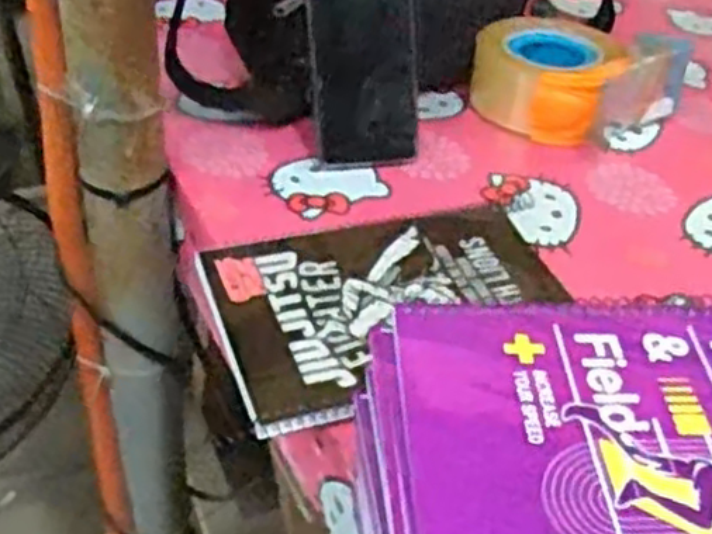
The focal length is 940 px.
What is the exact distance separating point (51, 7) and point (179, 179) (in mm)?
142

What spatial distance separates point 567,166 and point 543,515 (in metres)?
0.437

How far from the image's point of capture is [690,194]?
0.689 metres

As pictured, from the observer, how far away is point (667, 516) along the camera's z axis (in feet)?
1.036

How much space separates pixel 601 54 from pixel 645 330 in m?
0.427

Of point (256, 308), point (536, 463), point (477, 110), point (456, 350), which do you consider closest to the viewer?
point (536, 463)

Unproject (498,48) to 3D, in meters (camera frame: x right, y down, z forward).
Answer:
(0.114, -0.175, 0.754)

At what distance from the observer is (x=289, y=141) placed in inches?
28.75

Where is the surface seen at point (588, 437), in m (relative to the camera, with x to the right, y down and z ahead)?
(0.085, 0.063, 0.343)

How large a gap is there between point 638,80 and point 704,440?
0.460 m

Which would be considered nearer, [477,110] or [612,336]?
[612,336]

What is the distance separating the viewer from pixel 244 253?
1.932 ft

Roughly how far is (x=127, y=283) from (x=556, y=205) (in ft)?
1.062

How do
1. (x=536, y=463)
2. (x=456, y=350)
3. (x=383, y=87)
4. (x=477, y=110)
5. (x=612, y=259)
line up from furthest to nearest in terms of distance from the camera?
(x=477, y=110)
(x=383, y=87)
(x=612, y=259)
(x=456, y=350)
(x=536, y=463)

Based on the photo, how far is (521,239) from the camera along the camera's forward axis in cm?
62.1

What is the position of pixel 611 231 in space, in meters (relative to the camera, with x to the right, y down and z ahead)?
(0.176, -0.025, 0.648)

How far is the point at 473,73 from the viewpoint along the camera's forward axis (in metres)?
0.767

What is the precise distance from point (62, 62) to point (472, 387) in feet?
1.247

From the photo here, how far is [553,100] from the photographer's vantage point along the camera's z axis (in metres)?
0.704

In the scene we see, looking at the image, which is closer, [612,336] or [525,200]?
[612,336]

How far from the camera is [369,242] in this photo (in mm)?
602

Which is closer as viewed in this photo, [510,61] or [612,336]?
[612,336]

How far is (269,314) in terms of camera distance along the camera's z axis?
54.6cm
